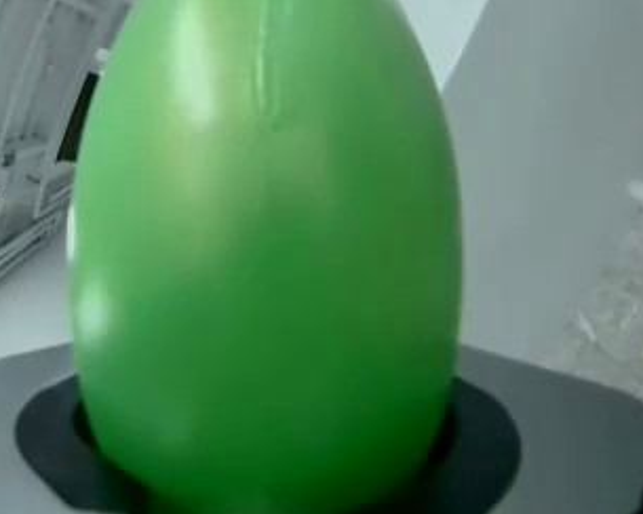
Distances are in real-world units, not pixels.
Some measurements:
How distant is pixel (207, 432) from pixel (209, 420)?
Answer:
About 0.4 centimeters.
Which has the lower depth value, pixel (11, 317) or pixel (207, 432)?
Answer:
Pixel (207, 432).
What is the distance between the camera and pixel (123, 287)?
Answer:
About 5.1 centimeters.
